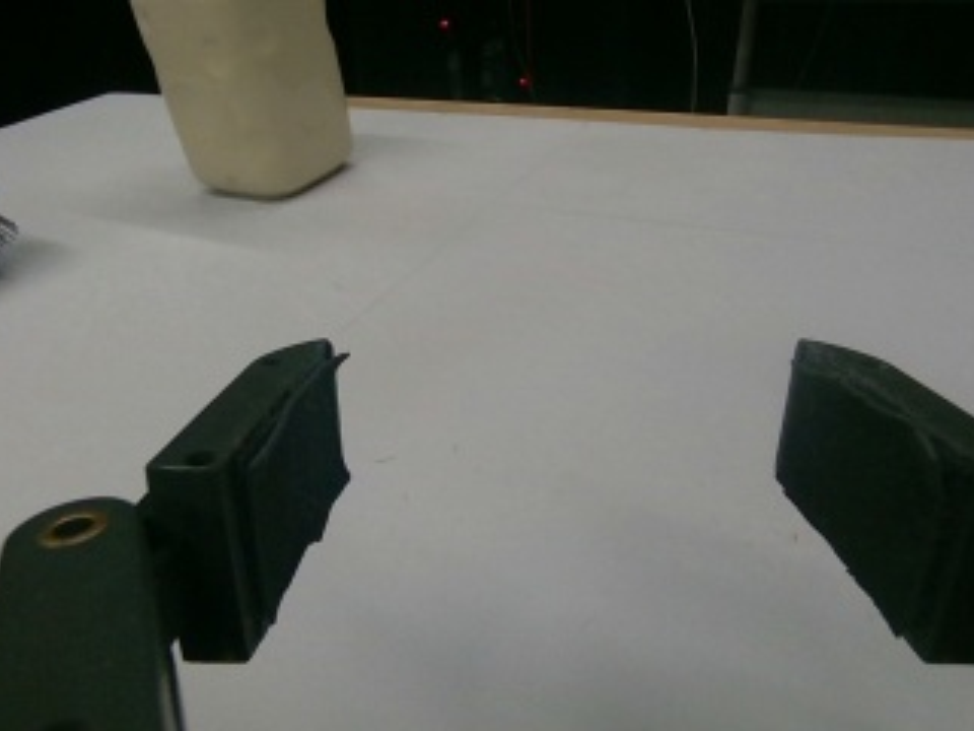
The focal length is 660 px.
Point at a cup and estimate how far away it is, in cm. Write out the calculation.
Location: (251, 92)
Edges: (169, 109), (340, 66)
Span in pixels = √((340 − 169)² + (109 − 66)²) = 176 px
Real span ≈ 9.8 cm
Distance = focal length × real span ÷ span in pixels = 660 × 9.8 ÷ 176 = 36.8 cm
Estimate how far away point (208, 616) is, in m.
0.071
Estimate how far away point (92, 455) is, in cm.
21.3
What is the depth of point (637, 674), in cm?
14.2
